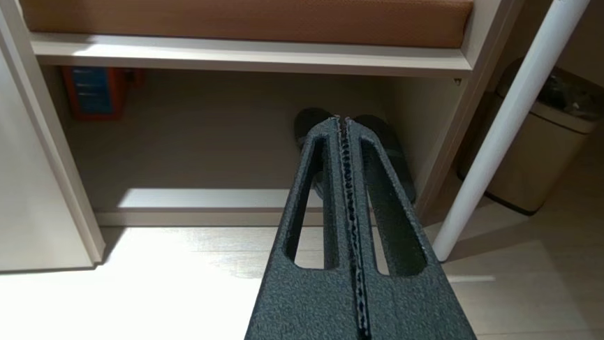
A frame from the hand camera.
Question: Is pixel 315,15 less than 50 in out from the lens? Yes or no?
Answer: Yes

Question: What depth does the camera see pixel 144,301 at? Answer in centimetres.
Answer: 84.7 cm

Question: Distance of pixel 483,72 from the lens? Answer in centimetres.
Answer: 72.4 cm

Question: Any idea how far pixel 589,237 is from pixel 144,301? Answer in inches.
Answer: 39.1 in

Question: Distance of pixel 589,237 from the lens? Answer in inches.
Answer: 41.4 in

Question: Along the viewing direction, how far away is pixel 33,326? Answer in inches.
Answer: 31.2 in

